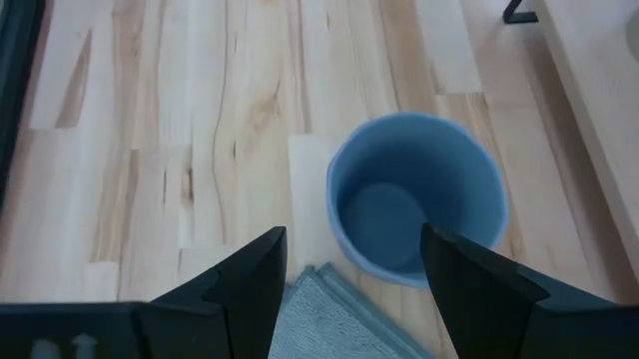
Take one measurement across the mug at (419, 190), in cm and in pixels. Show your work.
Actual size ≈ 8.8 cm
Edge pixels: (337, 240), (485, 151)
Size in pixels = √((485 - 337)² + (240 - 151)²) = 173 px
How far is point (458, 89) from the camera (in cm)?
28.9
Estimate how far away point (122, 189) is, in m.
0.260
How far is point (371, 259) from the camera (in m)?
0.241
